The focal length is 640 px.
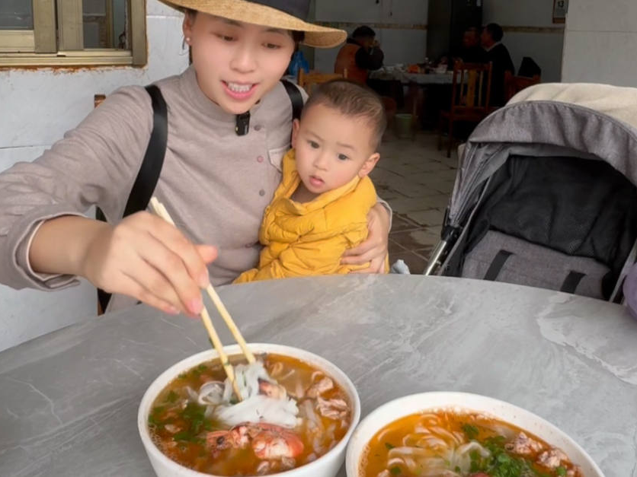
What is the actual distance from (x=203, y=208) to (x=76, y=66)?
1.00 metres

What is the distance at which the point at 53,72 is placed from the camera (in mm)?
2270

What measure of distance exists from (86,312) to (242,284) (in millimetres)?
1364

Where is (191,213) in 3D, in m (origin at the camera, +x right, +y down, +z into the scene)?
(-0.34, -0.07, 1.69)

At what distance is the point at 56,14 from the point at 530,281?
6.15 feet

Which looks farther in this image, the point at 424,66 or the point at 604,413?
the point at 424,66

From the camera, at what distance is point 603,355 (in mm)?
1208

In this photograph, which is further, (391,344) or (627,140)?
(627,140)

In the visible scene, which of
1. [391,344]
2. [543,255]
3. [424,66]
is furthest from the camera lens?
[424,66]

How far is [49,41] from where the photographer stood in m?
2.26

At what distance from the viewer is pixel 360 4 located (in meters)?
11.4

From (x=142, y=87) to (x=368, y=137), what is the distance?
650 mm

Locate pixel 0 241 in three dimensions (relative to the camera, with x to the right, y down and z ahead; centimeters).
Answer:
(-51, 0, 102)

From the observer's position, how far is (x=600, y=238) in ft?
6.48

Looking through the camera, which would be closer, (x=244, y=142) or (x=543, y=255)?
(x=244, y=142)

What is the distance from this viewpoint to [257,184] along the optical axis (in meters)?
1.77

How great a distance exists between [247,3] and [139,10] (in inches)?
45.7

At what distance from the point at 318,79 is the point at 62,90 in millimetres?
4307

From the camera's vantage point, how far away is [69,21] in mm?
2270

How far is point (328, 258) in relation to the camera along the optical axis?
1.82 meters

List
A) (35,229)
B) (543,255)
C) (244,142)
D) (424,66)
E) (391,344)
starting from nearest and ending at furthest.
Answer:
(35,229) < (391,344) < (244,142) < (543,255) < (424,66)

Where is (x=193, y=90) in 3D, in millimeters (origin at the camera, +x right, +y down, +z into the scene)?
(-318, -374, 1609)

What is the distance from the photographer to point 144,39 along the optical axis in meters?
2.37
